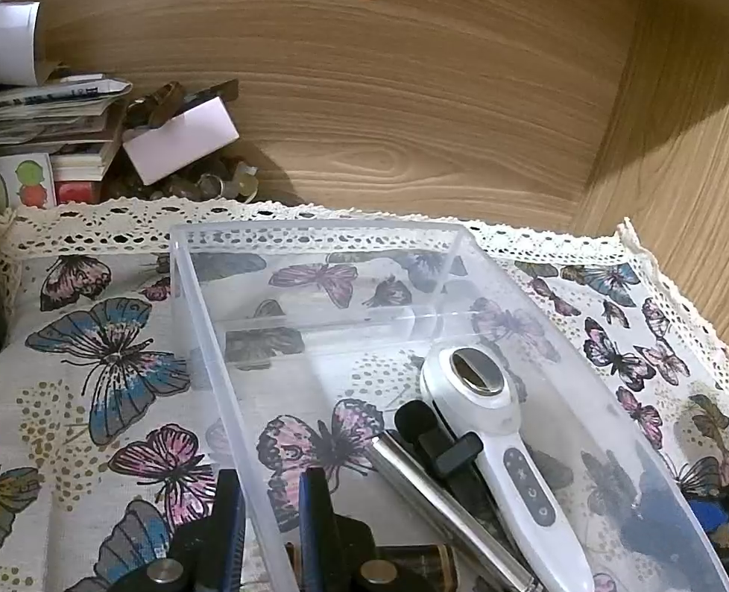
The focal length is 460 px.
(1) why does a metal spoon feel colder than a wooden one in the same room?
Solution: metal conducts heat away from your hand faster than wood does.
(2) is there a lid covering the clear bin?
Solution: no
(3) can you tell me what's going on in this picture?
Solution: dark gripper fingers are at the edge of a clear plastic bin holding a white handheld device, a silver rod and some dark items, on a patterned cloth in front of a wooden backing with books and small things stacked at the left.
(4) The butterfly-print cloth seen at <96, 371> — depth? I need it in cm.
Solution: 20.0 centimetres
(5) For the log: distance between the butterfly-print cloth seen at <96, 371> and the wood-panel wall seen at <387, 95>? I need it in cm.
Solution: 32.4 centimetres
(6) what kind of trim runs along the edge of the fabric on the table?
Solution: lace
